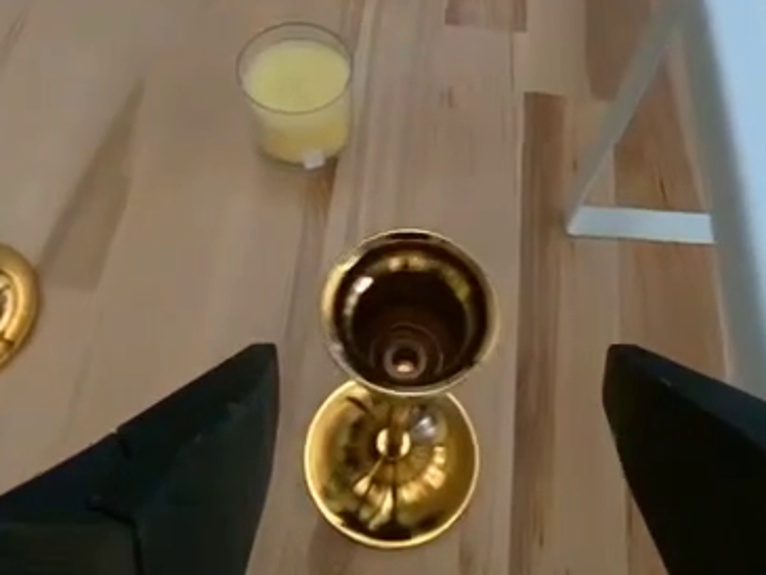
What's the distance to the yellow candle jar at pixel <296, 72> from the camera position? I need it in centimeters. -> Its depth is about 29.6 centimeters.
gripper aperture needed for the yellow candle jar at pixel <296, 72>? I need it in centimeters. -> It's about 4.4 centimeters across.
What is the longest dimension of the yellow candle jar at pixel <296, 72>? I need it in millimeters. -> Approximately 62 millimeters.
